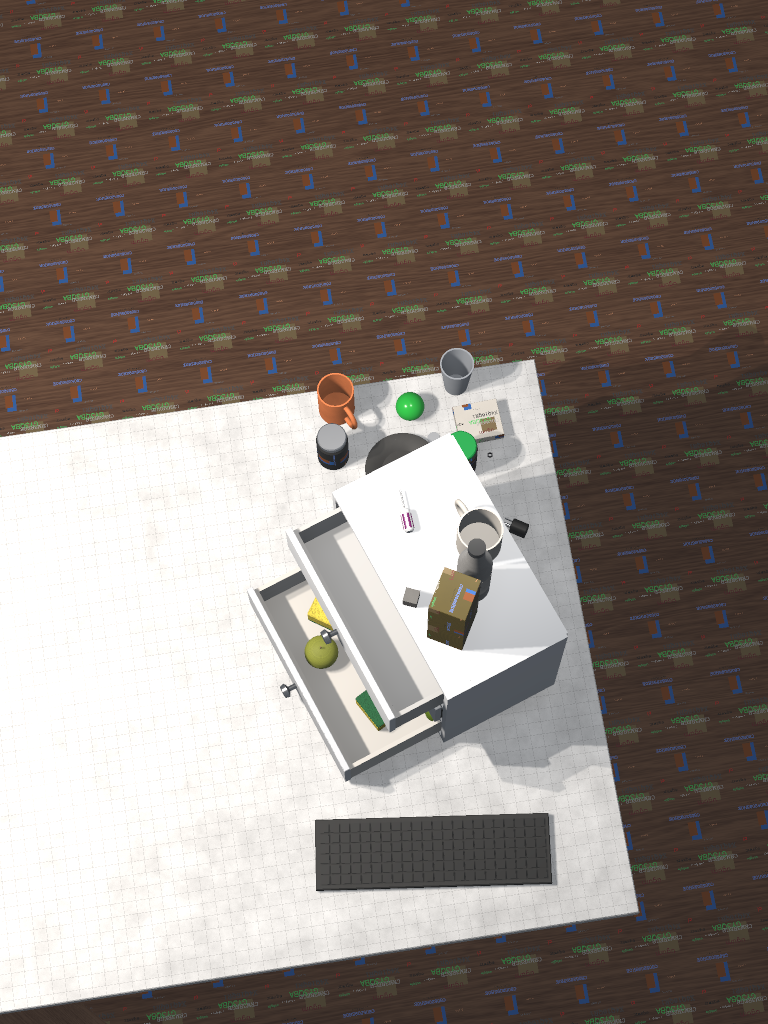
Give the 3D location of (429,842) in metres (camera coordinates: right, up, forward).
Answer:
(0.084, -0.610, 3.957)

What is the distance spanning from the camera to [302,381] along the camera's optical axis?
5.067 metres

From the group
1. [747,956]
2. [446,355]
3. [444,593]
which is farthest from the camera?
[747,956]

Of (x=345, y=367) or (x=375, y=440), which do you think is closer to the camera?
(x=375, y=440)

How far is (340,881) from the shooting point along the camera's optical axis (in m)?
3.938

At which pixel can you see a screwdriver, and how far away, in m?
(406, 518), 3.783 m

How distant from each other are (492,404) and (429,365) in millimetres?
879

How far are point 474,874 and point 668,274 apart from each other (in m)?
1.803

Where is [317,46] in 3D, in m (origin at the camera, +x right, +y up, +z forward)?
(-0.166, 1.161, 5.347)

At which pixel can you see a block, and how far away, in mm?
(411, 597), 3731 mm

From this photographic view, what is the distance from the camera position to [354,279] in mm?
5148

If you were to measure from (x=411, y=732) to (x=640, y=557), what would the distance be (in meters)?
1.159

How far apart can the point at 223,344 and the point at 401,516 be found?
1.430 metres

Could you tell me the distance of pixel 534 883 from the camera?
3.937m

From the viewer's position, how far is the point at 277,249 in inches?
203.71

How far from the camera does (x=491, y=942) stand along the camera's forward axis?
15.275 feet

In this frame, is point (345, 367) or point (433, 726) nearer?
point (433, 726)

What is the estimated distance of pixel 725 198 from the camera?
17.087ft

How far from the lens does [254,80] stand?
531.8cm
